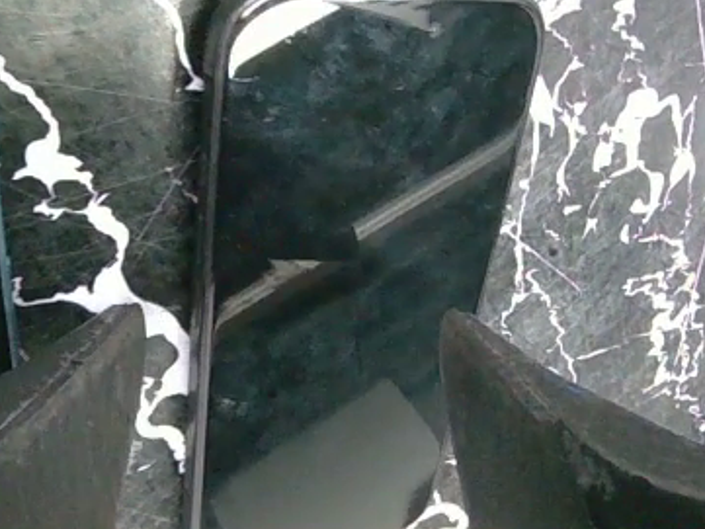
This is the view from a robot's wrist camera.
Question: what is distance between point <127, 412> and point <704, 2>
Report lengths in inches. Answer in a sentence.
Answer: The Euclidean distance from point <127, 412> to point <704, 2> measures 6.6 in.

Question: i need the depth for point <373, 270>
Report lengths in inches. Answer in a sentence.
Answer: From the viewpoint of this photo, point <373, 270> is 6.6 in away.

Question: What depth would a depth sensor at the camera report for point <329, 145>? Report lengths in inches. Answer in a sentence.
Answer: Point <329, 145> sits 5.8 in from the camera.

Question: Depth to point <127, 412>, please. Report lengths in inches. Answer in a sentence.
Answer: The distance between the lens and point <127, 412> is 5.5 in.

Question: Point <592, 219> — depth? Report lengths in inches. Answer in a sentence.
Answer: Seen from the camera, point <592, 219> lies at a depth of 8.2 in.

Question: I want to know how far point <122, 446> is from the camera. Report lengths in inches. Answer in a sentence.
Answer: The distance between the lens and point <122, 446> is 5.3 in.

Question: What's the camera depth reading for point <411, 49>? Report lengths in inches. Answer in a sentence.
Answer: Looking through the camera, point <411, 49> is about 5.8 in away.

